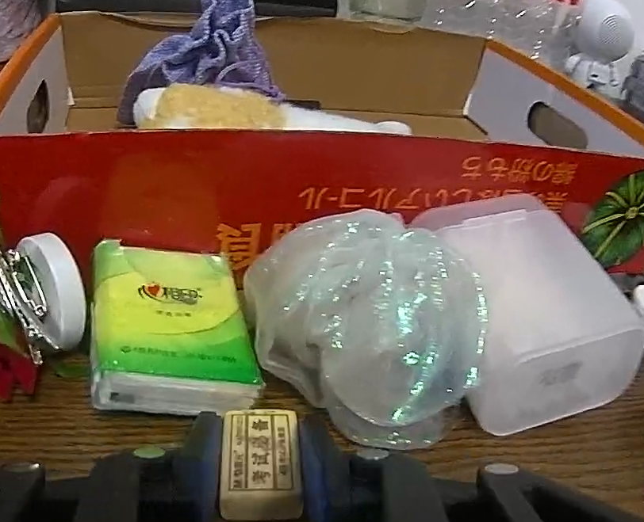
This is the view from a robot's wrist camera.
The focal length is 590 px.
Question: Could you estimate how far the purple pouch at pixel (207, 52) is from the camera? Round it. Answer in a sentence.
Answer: The depth of the purple pouch at pixel (207, 52) is 26 cm.

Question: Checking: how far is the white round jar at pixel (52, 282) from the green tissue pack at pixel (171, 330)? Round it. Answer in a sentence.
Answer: The distance separating the white round jar at pixel (52, 282) and the green tissue pack at pixel (171, 330) is roughly 4 cm.

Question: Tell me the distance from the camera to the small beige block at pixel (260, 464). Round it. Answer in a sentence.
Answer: The small beige block at pixel (260, 464) sits 12 cm from the camera.

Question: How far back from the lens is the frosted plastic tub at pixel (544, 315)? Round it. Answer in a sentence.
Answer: The frosted plastic tub at pixel (544, 315) sits 18 cm from the camera.

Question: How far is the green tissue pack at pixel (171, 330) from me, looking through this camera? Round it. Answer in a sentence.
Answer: The green tissue pack at pixel (171, 330) lies at roughly 17 cm from the camera.

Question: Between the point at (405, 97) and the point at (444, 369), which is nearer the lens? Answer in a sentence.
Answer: Looking at the point at (444, 369) and the point at (405, 97), what sits nearer the lens is the point at (444, 369).

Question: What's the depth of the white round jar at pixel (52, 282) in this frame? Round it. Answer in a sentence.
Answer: The z-distance from the camera to the white round jar at pixel (52, 282) is 17 cm.

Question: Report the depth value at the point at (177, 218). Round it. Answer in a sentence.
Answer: In camera coordinates, the point at (177, 218) has a depth of 21 cm.

